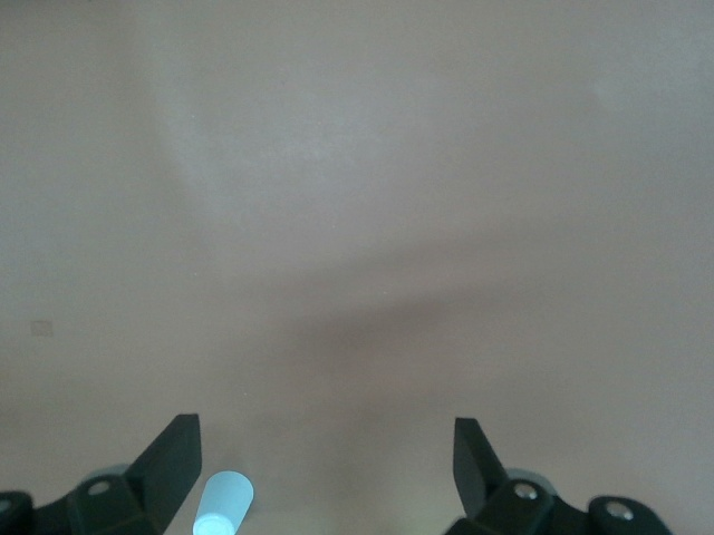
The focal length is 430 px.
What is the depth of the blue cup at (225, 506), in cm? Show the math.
Real span: about 6.6 cm
Edges: (201, 498), (246, 513)
Apparent span = sqrt((246 - 201)^2 + (513 - 498)^2) = 47 px
Distance = focal length * real span / apparent span = 430 * 6.6 / 47 = 60.4 cm
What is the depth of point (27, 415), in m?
0.636
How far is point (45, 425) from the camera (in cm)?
64.0
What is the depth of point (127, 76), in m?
0.553
